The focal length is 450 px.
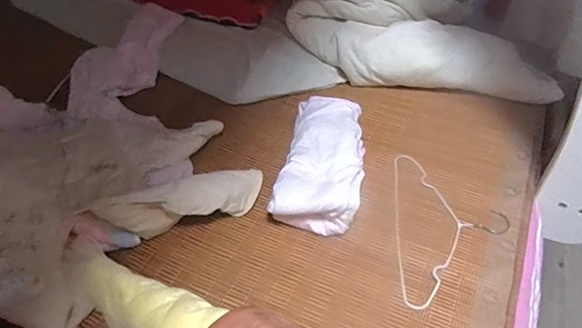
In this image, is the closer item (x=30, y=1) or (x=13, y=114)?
(x=13, y=114)

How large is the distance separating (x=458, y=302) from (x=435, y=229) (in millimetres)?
124

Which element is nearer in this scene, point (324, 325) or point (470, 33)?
point (324, 325)

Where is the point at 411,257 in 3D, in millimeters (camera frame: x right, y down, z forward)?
(187, 146, 694)

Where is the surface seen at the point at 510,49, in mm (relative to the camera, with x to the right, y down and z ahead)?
(433, -225, 879)

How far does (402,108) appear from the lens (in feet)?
3.025

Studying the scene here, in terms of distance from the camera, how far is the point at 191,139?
0.804 meters

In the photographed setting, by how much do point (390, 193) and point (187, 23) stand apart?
0.631 m

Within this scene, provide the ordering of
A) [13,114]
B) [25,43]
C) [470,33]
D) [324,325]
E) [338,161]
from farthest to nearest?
1. [25,43]
2. [470,33]
3. [13,114]
4. [338,161]
5. [324,325]

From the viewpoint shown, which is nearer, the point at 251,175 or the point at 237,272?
the point at 237,272

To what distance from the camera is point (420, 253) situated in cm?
69.9

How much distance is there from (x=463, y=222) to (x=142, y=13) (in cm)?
81.4

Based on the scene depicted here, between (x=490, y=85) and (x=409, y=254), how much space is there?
434 millimetres

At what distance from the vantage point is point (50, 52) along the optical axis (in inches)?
46.31

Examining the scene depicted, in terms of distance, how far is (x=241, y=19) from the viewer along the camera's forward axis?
3.519ft

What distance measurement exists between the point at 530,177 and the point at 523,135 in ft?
0.323

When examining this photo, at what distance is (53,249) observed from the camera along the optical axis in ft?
1.997

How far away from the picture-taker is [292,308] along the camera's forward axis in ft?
2.136

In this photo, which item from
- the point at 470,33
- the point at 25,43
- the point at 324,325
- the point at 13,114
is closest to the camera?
the point at 324,325

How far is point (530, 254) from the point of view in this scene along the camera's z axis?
0.713 m

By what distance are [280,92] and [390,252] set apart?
1.377 feet

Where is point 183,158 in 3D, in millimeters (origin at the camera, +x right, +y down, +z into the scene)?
(-192, -10, 795)

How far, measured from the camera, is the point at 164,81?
93.9 cm
